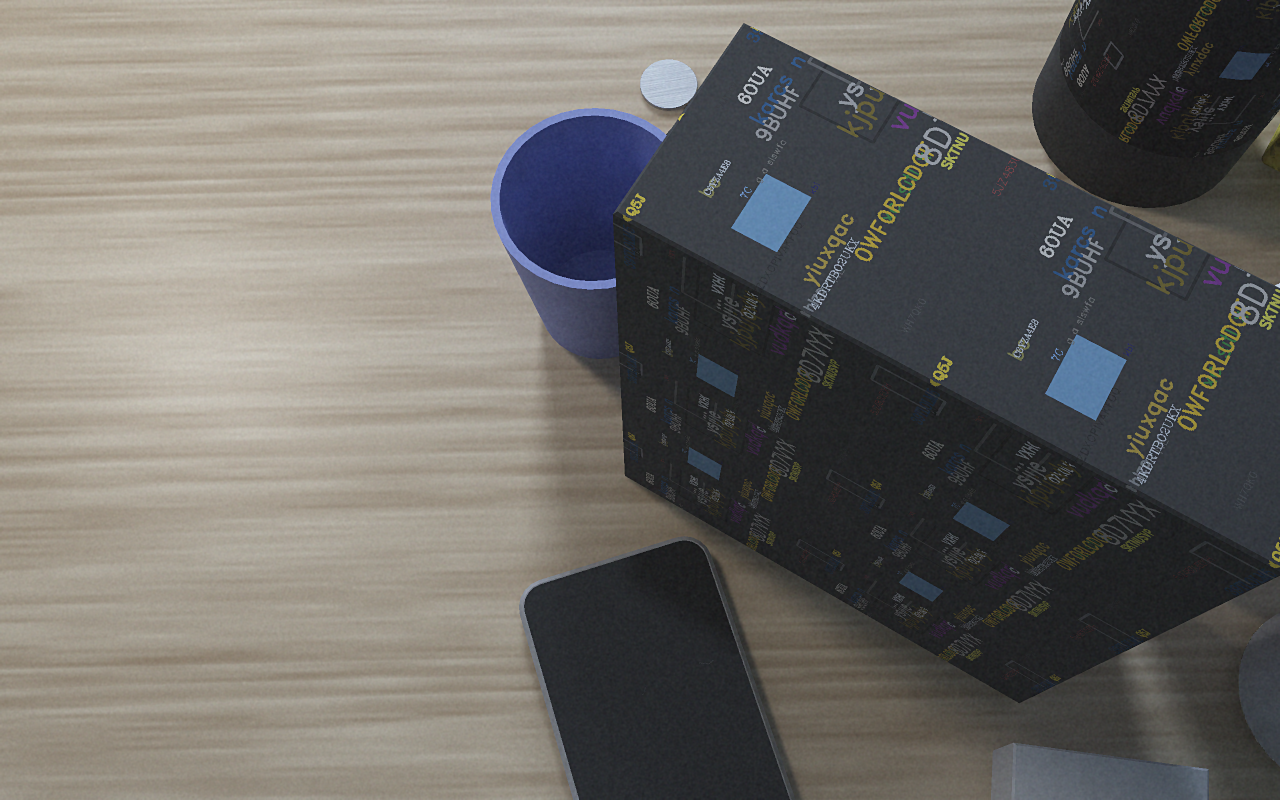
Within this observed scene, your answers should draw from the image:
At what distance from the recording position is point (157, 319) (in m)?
0.526

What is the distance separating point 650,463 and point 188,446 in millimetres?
182

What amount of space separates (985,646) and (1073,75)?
0.225m

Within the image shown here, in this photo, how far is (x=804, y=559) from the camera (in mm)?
465

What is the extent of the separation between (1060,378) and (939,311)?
0.030 metres

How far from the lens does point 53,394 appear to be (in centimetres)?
51.5

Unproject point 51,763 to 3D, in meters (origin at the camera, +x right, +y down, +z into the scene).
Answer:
(-0.208, 0.129, 0.466)

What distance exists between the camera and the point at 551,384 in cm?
51.6

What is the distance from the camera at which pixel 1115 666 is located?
1.565ft

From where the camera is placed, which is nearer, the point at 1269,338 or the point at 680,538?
the point at 1269,338

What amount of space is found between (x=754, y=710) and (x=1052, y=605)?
132mm

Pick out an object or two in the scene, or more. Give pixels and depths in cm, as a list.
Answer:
- coin (668, 85): 56.0 cm
- cup (571, 218): 50.7 cm

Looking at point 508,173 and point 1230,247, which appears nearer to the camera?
point 508,173

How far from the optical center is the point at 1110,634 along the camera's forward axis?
363mm

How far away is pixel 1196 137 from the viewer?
1.609 ft

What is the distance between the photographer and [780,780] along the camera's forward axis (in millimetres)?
456

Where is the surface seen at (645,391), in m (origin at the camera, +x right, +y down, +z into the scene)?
(0.002, -0.003, 0.403)

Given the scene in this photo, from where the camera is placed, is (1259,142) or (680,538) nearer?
(680,538)
